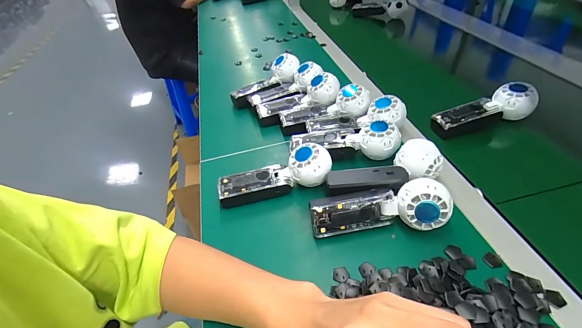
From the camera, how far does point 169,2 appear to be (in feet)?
3.952

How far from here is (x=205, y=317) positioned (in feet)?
1.004

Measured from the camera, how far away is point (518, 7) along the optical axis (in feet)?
3.860

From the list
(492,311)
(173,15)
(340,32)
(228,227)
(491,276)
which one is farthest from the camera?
(173,15)

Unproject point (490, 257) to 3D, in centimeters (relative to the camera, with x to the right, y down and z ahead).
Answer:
(23.1, 10.8, 34.3)

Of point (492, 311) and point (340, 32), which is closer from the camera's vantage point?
point (492, 311)

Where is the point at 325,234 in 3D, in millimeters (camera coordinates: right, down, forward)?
(44, 90, 378)

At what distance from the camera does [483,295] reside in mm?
304

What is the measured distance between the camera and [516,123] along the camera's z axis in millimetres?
518

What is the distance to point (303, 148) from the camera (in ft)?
1.423

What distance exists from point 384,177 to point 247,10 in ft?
3.356

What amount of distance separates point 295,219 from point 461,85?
4.442 feet

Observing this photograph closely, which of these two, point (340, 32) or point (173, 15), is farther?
point (173, 15)

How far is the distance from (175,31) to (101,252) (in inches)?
48.58

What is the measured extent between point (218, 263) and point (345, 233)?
16.3cm

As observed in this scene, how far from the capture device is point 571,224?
21.00 inches

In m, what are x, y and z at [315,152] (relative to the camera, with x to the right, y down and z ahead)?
(0.035, -0.016, 0.421)

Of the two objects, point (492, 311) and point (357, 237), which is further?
point (357, 237)

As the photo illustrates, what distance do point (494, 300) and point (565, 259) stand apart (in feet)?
1.296

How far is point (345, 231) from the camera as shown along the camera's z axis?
0.379 metres

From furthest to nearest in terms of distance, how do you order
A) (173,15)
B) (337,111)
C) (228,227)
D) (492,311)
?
(173,15)
(337,111)
(228,227)
(492,311)

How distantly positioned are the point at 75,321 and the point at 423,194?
0.374 m

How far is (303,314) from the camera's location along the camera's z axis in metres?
0.231
